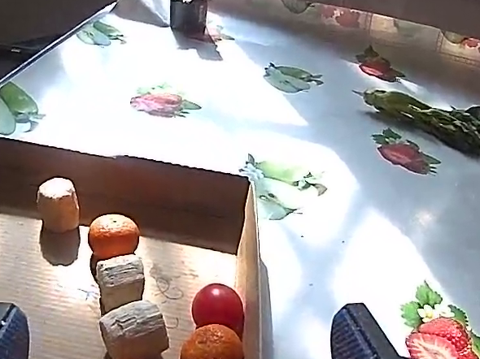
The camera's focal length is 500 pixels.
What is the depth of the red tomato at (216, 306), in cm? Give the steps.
Physical span ≈ 3.0 cm
Opposite edges: (192, 301), (244, 313)
Apparent span = √((244 − 192)² + (313 − 301)²) = 53 px
Depth = focal length × physical span ÷ apparent span = 500 × 3.0 ÷ 53 = 28.3 cm
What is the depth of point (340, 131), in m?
0.51
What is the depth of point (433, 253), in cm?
35.8
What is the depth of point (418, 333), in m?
0.29
